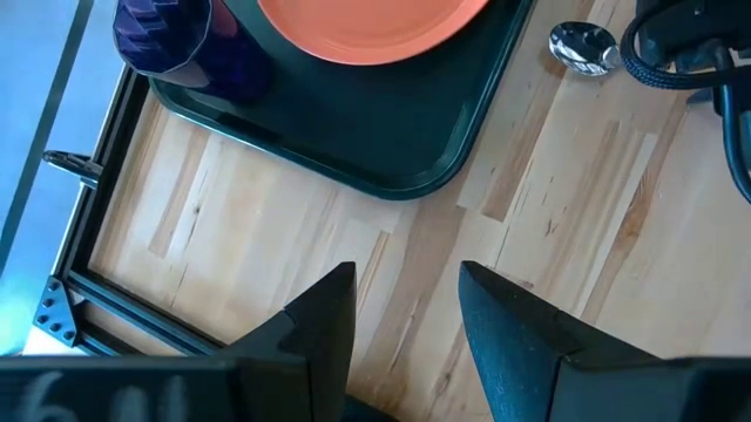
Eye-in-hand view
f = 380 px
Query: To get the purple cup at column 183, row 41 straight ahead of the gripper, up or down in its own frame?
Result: up
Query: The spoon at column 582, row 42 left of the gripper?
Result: no
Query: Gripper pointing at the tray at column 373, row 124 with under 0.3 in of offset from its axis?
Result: no
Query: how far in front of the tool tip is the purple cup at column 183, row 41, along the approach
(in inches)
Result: roughly 8.7 in
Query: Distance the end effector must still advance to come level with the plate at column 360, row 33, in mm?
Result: roughly 303 mm
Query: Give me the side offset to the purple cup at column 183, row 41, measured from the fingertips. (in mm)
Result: left 160 mm
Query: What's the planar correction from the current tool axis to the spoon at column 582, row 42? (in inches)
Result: right 6.2 in and up 3.2 in
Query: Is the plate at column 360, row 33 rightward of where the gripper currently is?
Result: no
